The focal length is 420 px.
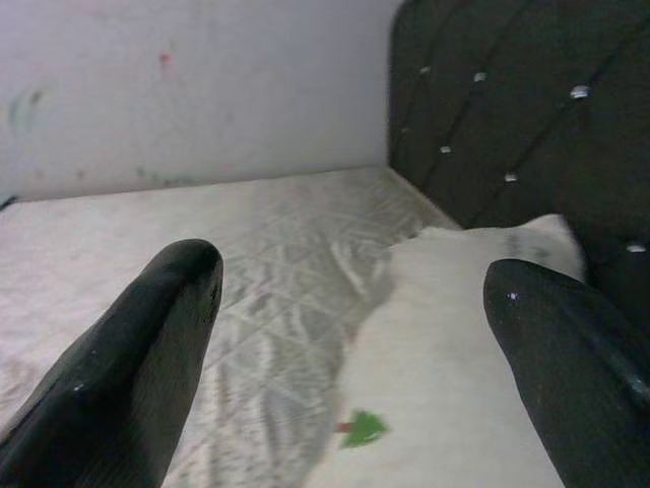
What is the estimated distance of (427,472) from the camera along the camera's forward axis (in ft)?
1.079

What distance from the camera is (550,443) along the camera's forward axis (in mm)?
77

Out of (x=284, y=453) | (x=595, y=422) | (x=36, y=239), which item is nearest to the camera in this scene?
(x=595, y=422)

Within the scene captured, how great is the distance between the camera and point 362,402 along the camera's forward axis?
40.8 centimetres

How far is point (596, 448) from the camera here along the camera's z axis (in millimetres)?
66

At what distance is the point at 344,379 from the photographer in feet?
1.536

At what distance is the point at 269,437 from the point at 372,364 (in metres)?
0.176

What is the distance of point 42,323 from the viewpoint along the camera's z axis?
73.5cm

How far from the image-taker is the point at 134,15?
1.147m

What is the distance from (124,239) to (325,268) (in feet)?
1.722

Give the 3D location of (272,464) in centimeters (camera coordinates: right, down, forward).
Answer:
(-6.5, 25.9, 48.0)

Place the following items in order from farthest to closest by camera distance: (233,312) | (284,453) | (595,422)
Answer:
(233,312) > (284,453) > (595,422)

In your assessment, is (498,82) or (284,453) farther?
(498,82)

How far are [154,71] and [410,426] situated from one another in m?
1.226

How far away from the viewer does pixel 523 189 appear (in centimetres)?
75.2

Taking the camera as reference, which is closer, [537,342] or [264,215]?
[537,342]

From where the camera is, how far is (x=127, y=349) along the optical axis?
61 millimetres

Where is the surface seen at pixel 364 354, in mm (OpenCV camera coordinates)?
(41, 128, 472)

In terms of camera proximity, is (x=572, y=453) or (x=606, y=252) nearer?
(x=572, y=453)

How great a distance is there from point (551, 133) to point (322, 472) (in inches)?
24.01

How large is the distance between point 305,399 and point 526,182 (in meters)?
0.536

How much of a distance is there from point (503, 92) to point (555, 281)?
0.801m

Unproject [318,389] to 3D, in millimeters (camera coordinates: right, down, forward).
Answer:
(-14, 206, 578)
